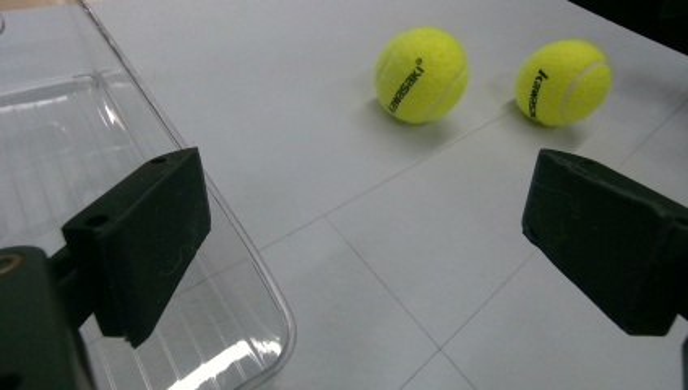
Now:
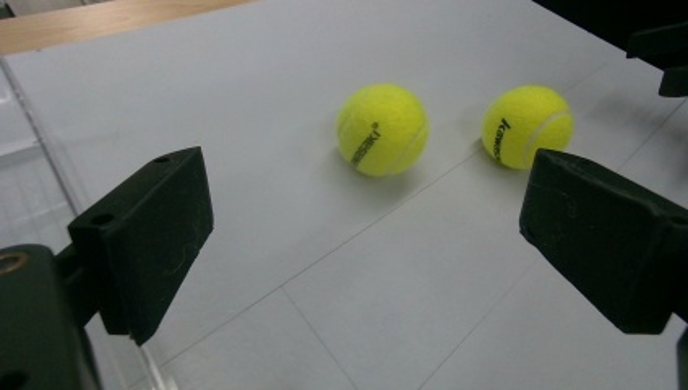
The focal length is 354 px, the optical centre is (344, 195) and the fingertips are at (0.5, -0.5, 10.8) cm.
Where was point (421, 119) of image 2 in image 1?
[463, 60]
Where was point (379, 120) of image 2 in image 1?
[423, 56]
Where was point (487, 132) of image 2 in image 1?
[523, 87]
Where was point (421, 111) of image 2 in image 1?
[463, 53]
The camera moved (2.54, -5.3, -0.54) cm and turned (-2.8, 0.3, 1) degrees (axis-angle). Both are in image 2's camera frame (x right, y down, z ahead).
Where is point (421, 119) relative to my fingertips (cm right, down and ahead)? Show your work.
Same point in image 1: (463, 60)
Lens distortion: small
Without the rotation = (463, 60) rotated by (2.8, -0.3, -1) degrees = (461, 38)
Disparity in y = 38 - 119 = -81 px
Pixels from centre = 38 - 195 = -157 px
Depth = (focal length * move down - pixels from centre * move ahead) / disparity = (354 * (-5.3) - (-157) * (-0.54)) / (-81) = (-1876.2 - 84.78) / (-81) = -1960.98 / (-81) = 24.2 cm
Right of the camera = (x - centre x) * depth / focal length = (421 - 344) * 24.2 / 354 = 5.3 cm
Down from the camera = (y - centre y) * depth / focal length = (119 - 195) * 24.2 / 354 = -5.2 cm
Offset = (right, down, depth) - fingertips = (5.3, -5.2, 24.2) - (0.5, -0.5, 10.8) = (4.8, -4.7, 13.4) cm
Between the fingers? no
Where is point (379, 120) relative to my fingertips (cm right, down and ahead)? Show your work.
Same point in image 1: (423, 56)
Lens distortion: small
Without the rotation = (423, 56) rotated by (2.8, -0.3, -1) degrees = (420, 34)
Disparity in y = 34 - 120 = -86 px
Pixels from centre = 34 - 195 = -161 px
Depth = (focal length * move down - pixels from centre * move ahead) / disparity = (354 * (-5.3) - (-161) * (-0.54)) / (-86) = (-1876.2 - 86.94) / (-86) = -1963.14 / (-86) = 22.8 cm
Right of the camera = (x - centre x) * depth / focal length = (379 - 344) * 22.8 / 354 = 2.3 cm
Down from the camera = (y - centre y) * depth / focal length = (120 - 195) * 22.8 / 354 = -4.8 cm
Offset = (right, down, depth) - fingertips = (2.3, -4.8, 22.8) - (0.5, -0.5, 10.8) = (1.8, -4.3, 12.0) cm
Between the fingers? no
